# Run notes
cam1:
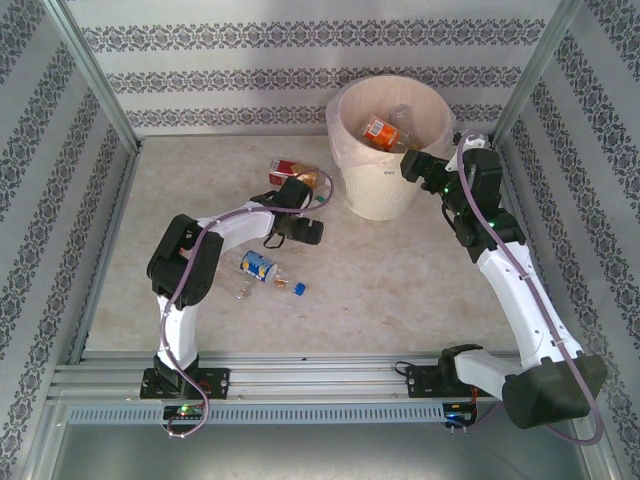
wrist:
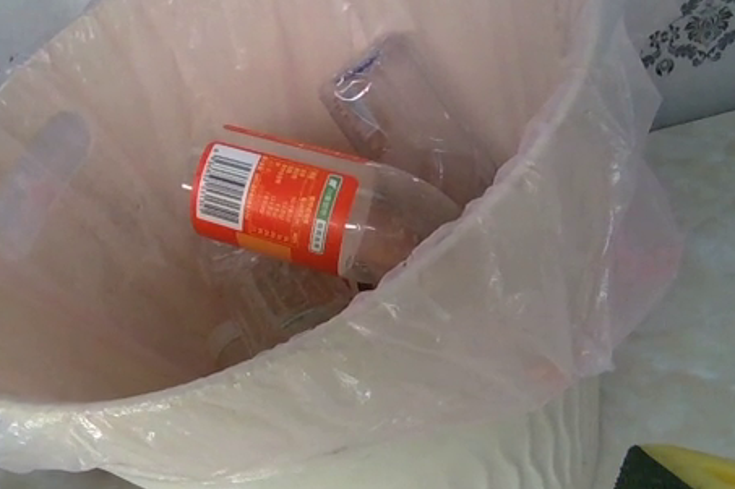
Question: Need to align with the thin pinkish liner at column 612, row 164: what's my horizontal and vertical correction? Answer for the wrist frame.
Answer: 7.3 cm to the right, 2.2 cm up

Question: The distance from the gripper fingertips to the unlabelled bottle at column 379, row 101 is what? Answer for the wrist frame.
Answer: Roughly 25.6 cm

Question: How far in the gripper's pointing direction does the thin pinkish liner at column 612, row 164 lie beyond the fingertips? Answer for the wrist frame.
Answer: Roughly 7.5 cm

